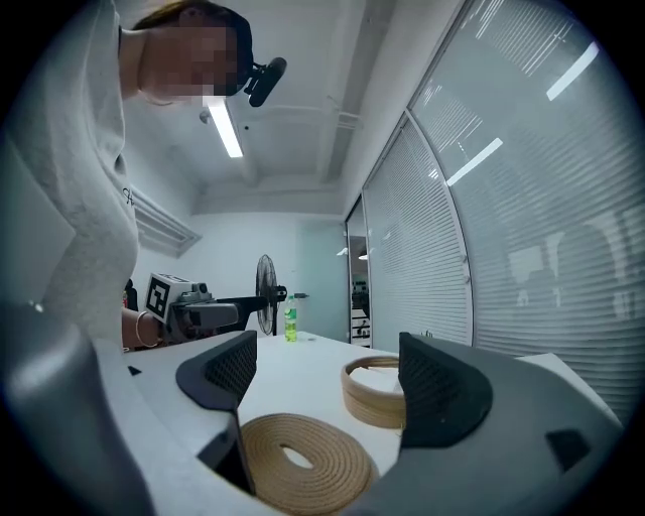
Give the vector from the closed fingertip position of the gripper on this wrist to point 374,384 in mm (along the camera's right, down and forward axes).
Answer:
(103, 187, 132)

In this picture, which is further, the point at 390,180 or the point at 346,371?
the point at 390,180

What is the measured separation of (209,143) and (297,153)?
5.051 feet

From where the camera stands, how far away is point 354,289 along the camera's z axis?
2.40 metres

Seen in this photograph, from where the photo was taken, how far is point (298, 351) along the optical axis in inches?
23.42

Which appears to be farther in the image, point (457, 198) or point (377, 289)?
point (377, 289)

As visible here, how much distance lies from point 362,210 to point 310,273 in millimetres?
1265

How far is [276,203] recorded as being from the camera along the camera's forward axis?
267.9 cm

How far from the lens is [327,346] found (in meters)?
0.66

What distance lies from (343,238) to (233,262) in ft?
6.29

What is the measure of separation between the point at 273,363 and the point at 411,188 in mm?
1284

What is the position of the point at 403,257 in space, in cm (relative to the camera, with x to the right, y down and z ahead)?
(59.5, -2.0, 107.2)

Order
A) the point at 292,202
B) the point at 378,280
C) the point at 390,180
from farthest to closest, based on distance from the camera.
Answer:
the point at 292,202
the point at 378,280
the point at 390,180

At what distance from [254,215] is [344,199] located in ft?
5.44

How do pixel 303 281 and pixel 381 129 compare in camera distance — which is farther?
pixel 303 281

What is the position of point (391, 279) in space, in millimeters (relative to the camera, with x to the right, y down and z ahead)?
(568, 165, 1226)

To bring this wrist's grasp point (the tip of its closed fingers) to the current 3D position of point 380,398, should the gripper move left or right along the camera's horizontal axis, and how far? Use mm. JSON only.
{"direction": "right", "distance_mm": 100}

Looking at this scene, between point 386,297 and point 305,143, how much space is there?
2.64 metres

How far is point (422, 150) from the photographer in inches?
30.52

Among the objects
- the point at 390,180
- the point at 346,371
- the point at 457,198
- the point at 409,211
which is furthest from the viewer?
the point at 390,180

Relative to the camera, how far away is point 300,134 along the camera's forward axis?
6.659ft

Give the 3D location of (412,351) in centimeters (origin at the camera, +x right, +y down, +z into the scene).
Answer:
(4.7, 4.9, 6.8)

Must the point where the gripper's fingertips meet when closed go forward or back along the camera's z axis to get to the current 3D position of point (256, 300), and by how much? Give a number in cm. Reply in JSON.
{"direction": "forward", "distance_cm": 15.7}

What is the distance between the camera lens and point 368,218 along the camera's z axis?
170.4cm

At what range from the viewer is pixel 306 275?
2.40 meters

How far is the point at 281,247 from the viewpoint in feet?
8.11

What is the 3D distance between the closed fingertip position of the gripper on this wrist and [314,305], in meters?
2.31
